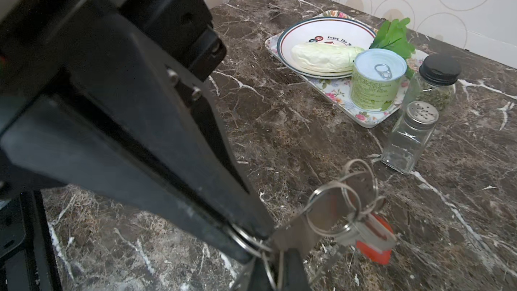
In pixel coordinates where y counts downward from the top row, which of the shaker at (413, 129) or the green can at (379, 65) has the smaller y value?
the green can
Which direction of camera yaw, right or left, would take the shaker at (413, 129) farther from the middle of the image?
left
